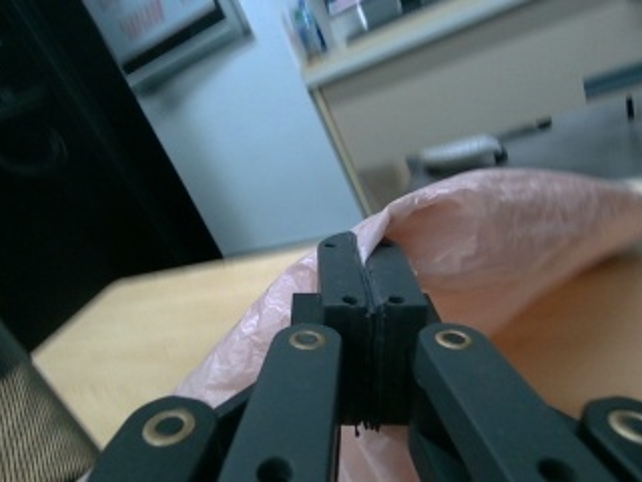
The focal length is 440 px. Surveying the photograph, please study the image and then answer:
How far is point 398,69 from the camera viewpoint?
4.581 ft

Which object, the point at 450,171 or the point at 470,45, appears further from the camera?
the point at 450,171

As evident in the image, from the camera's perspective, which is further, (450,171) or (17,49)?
(450,171)

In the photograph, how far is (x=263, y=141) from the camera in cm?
170.1

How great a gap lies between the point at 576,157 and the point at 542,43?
640 millimetres

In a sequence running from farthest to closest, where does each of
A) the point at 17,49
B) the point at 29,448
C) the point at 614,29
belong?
the point at 17,49, the point at 614,29, the point at 29,448

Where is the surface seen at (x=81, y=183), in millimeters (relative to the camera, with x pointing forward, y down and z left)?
(1625, -215, 901)

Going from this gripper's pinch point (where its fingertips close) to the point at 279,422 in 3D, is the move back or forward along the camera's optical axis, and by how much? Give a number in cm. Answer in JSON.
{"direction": "back", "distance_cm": 6.0}

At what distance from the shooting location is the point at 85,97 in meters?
1.498

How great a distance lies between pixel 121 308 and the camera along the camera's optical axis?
665 mm

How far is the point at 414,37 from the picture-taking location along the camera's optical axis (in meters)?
1.311

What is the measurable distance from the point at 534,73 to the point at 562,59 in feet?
0.249

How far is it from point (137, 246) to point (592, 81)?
5.501ft

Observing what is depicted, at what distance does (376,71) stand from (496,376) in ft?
4.886

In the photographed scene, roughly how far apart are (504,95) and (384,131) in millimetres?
403

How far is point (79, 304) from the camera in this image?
5.266 ft

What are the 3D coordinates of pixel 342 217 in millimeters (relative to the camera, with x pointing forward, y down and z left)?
(1781, -94, -86)

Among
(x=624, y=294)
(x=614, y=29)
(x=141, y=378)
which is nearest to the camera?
(x=624, y=294)

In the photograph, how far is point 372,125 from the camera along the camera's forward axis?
1.543 metres

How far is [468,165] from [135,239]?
146.2 centimetres

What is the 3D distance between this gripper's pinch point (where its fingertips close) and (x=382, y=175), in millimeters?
1815

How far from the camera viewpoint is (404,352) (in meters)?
0.080

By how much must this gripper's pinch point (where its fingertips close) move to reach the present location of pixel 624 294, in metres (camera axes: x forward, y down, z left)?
(0.184, 0.030, -0.199)

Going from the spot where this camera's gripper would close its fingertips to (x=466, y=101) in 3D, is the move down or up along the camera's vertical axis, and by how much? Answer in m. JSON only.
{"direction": "up", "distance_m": 0.448}

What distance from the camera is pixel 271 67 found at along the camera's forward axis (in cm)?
152.4

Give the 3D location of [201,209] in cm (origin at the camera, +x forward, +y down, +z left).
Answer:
(200.0, -14.3, 54.8)

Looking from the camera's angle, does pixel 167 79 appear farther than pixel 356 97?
Yes
